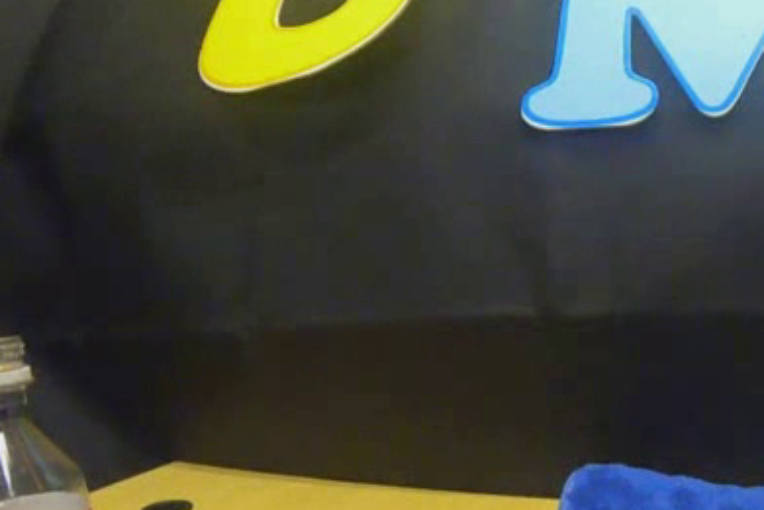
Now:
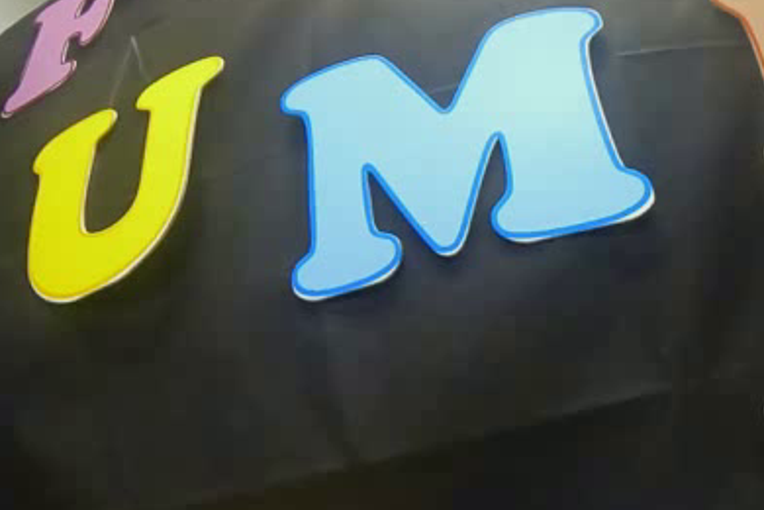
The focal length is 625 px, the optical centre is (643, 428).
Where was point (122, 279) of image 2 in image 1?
[315, 73]
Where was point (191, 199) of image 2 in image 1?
[414, 7]
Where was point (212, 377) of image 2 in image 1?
[397, 195]
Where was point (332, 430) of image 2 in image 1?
[528, 277]
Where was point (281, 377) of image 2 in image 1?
[482, 208]
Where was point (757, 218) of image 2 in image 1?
out of view
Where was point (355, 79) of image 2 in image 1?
out of view
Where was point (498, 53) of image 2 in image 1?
out of view
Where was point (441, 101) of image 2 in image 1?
out of view
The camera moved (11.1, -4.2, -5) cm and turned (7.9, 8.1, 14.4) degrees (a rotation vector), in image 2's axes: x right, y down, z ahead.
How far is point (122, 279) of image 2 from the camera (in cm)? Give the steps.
Match in image 1: (315, 73)
Lens distortion: too large to triangulate
Depth by eye ≈ 51.7 cm
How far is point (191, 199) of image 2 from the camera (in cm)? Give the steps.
Match in image 1: (414, 7)
Lens distortion: too large to triangulate
Depth by eye ≈ 53.4 cm
